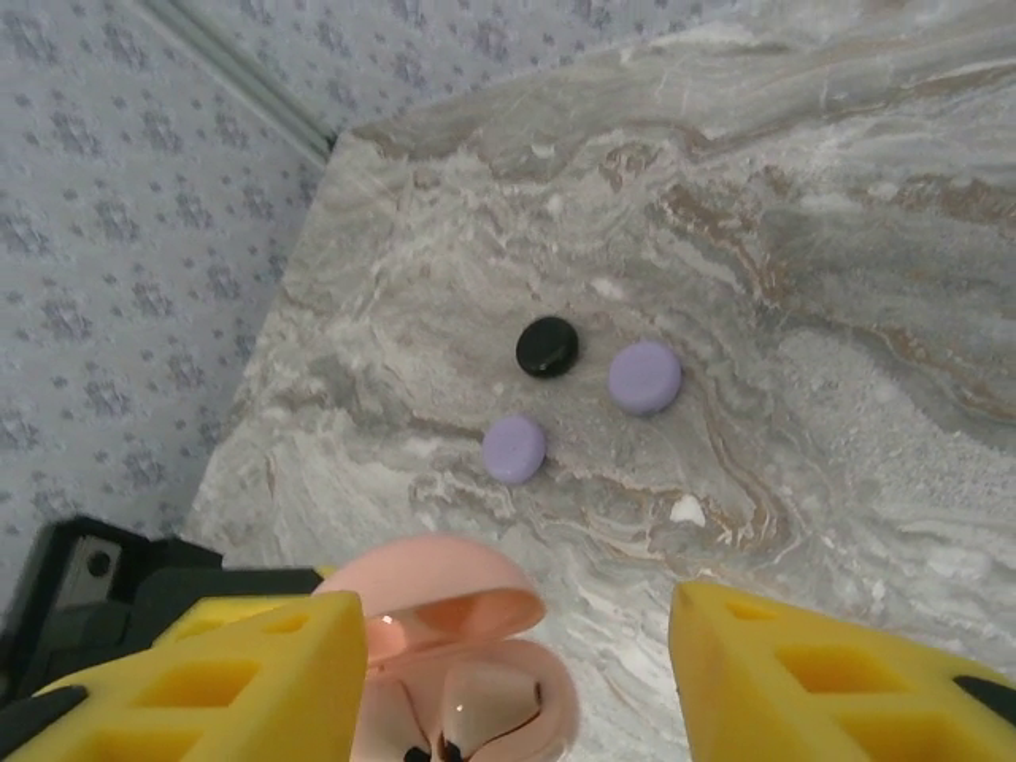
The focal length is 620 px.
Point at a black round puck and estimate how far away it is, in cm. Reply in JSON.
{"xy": [546, 345], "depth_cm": 45.7}
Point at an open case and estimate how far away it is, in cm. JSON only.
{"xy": [451, 667], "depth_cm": 10.7}
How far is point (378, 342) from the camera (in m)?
0.592
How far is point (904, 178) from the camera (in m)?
0.380
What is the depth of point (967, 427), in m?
0.314
